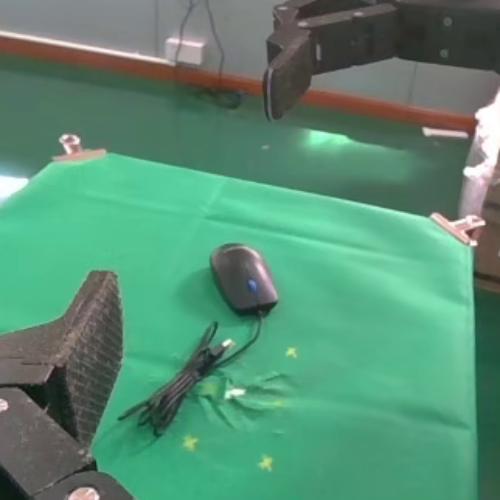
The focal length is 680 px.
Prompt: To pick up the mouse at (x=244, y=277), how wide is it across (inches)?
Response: ~2.2 in

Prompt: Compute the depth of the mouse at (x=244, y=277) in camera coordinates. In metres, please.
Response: ~0.695 m

